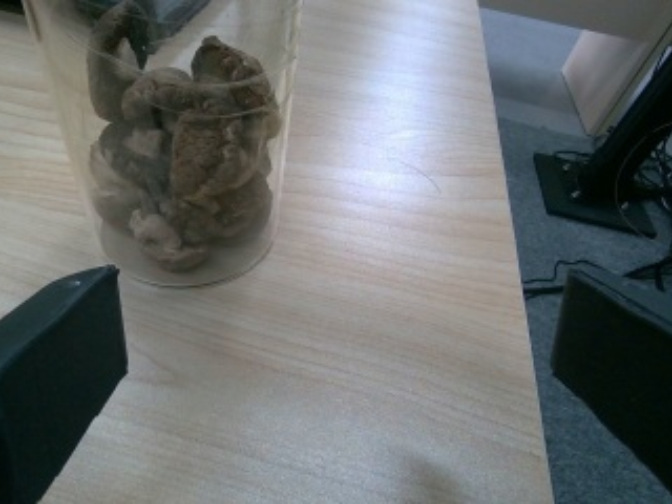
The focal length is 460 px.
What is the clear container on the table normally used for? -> Storing and holding things
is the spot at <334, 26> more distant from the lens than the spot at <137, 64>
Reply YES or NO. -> YES
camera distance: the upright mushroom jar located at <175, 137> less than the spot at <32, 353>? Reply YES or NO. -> NO
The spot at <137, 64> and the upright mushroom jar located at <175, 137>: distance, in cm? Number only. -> 2
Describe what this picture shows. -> A clear container of brown, wrinkled, dried mushroom-like pieces stands on a light wood-grain table between two dark gripper fingers, with grey carpet and black cables on the floor to the right.
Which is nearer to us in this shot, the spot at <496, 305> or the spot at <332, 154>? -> spot at <496, 305>
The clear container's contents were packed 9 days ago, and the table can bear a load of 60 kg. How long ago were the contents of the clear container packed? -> 9 days ago
